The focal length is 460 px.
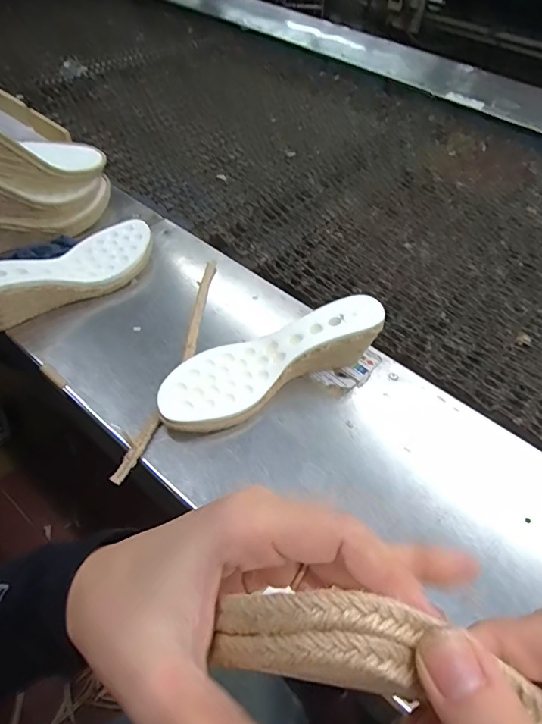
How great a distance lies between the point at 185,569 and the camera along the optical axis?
15.9 cm

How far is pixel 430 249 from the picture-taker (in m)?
0.701

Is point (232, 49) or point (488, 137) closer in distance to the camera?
point (488, 137)

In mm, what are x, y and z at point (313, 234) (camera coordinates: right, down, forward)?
(63, -191, 698)

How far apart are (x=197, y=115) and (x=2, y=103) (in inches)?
13.93

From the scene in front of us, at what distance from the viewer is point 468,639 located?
0.406ft

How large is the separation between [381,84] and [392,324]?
2.665ft

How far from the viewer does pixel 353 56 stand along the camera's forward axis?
1.198 meters

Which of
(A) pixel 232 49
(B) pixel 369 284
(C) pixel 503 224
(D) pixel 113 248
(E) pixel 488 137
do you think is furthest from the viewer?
(A) pixel 232 49

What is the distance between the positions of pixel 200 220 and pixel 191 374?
1.061ft

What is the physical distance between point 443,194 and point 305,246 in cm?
30.2

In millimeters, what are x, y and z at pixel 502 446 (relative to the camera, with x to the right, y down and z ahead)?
(221, 80, 443)

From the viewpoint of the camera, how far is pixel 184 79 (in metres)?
1.043

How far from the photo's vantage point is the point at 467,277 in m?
0.664

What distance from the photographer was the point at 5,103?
748 millimetres

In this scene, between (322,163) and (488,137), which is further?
(488,137)

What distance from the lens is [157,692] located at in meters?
0.138

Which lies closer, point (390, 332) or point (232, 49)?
point (390, 332)

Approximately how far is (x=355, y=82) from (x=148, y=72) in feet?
1.582

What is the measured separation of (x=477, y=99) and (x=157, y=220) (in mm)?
834

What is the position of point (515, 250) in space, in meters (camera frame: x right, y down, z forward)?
(0.377, -0.171, 0.713)

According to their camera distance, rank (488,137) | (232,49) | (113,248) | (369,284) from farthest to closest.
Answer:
(232,49)
(488,137)
(369,284)
(113,248)

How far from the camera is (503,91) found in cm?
106.4
